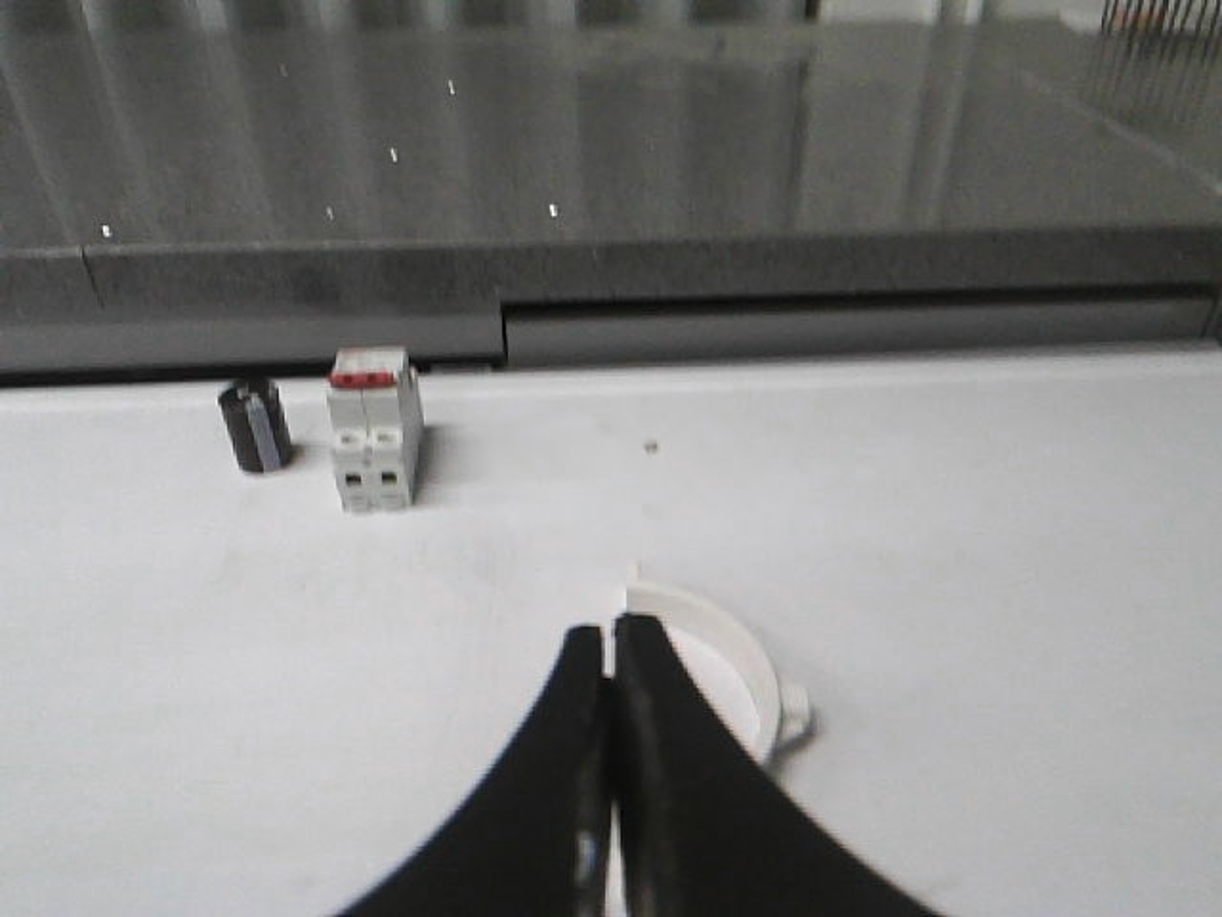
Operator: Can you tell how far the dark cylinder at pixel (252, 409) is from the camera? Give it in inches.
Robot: 19.4 in.
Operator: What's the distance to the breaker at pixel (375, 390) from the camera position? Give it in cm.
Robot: It's roughly 46.6 cm from the lens.
